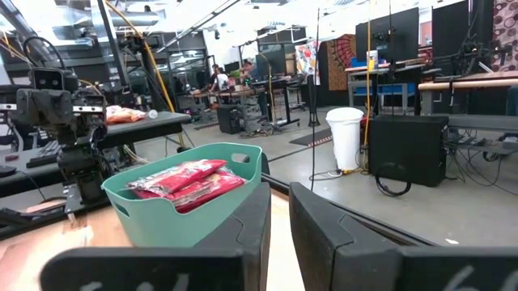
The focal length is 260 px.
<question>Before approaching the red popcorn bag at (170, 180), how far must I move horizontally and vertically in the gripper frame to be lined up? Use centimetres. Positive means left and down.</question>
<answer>[+15.6, +15.0]</answer>
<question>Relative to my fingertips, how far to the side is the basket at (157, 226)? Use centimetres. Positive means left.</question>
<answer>+15.8</answer>
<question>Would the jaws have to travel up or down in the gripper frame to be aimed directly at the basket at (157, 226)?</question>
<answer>down</answer>
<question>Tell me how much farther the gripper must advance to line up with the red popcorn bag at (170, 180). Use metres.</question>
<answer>0.291</answer>
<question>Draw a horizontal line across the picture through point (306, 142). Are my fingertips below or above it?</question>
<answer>below</answer>
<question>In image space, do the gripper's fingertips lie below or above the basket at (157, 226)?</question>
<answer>above</answer>
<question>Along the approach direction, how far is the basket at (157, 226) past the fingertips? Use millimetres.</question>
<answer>220</answer>
